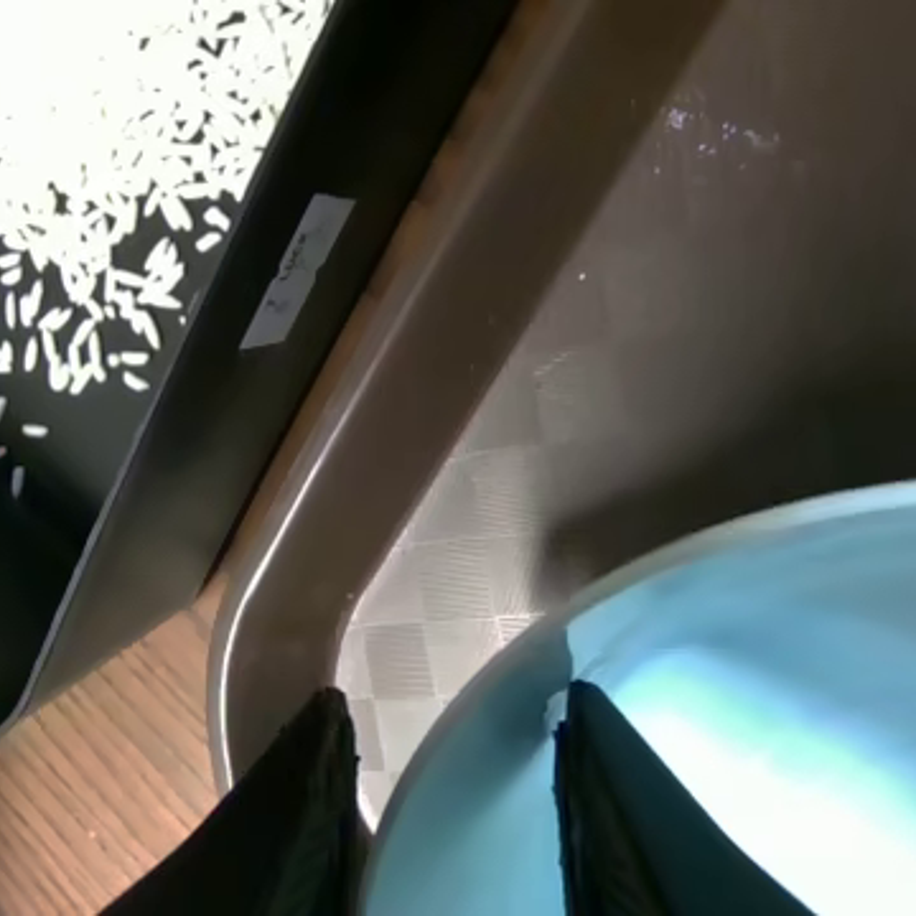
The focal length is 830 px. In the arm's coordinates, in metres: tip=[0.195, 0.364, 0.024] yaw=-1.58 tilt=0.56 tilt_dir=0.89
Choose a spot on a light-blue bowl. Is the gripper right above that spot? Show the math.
Light-blue bowl: at (856, 688)
Going straight down, the gripper lands at: (438, 757)
Error right in the picture ≈ 0.043 m
Error up in the picture ≈ 0.006 m
Picture right, in the arm's axes = (cos(yaw), sin(yaw)) = (cos(-1.58), sin(-1.58)) = (-0.009, -1.000)
Picture up, in the arm's axes = (-sin(yaw), cos(yaw)) = (1.000, -0.009)
Move = error right · picture right + error up · picture up = 0.043 · (-0.009, -1.000) + 0.006 · (1.000, -0.009) = (0.006, -0.043) m
Target = tip + move = (0.195, 0.364) + (0.006, -0.043) = (0.201, 0.321) m
Distance to move = √(0.006² + (-0.043)²) = 0.043 m
Lined up (within 0.02 m)? 0.043 ≥ 0.02, so no
